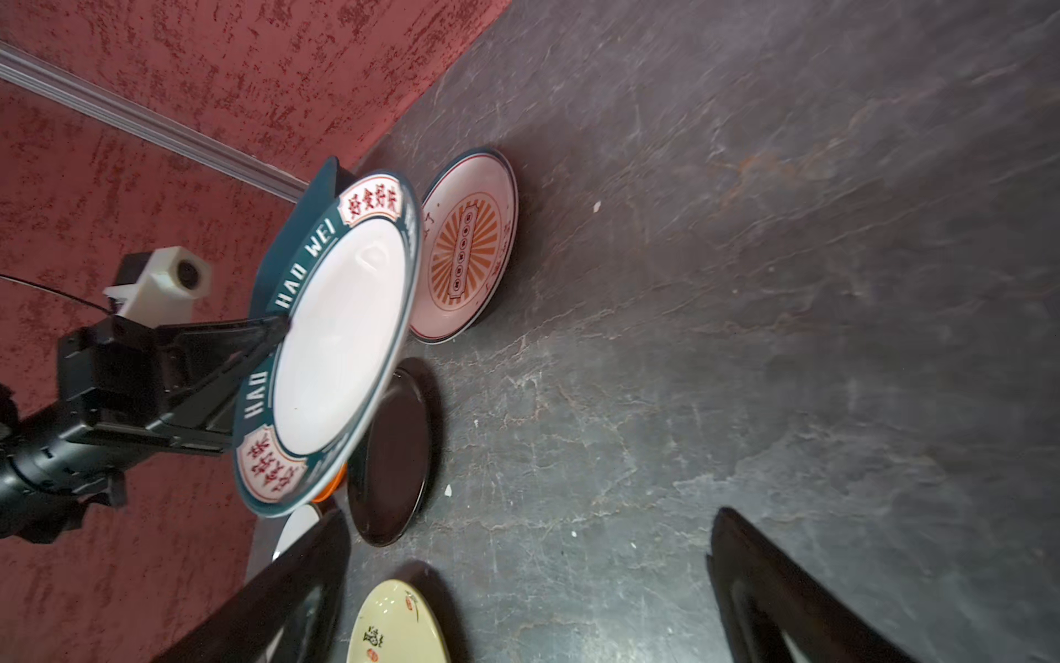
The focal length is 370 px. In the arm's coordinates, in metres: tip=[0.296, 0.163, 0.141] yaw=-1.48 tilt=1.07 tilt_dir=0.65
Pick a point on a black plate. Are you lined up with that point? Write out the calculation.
Black plate: pixel (388, 466)
Going straight down, the gripper lands at: (701, 505)
Gap right in the image ≈ -0.291 m
Gap up in the image ≈ 0.024 m
Image right, in the arm's axes = (cos(yaw), sin(yaw)) = (cos(-1.48), sin(-1.48)) = (0.091, -0.996)
Image up, in the arm's axes = (-sin(yaw), cos(yaw)) = (0.996, 0.091)
Move = gap right × image right + gap up × image up = -0.291 × (0.091, -0.996) + 0.024 × (0.996, 0.091) = (-0.003, 0.292) m
New position = tip + move = (0.296, 0.163) + (-0.003, 0.292) = (0.293, 0.455) m
Length of the move = √((-0.003)² + 0.292²) = 0.292 m
Lined up (within 0.02 m)? 0.292 ≥ 0.02, so no
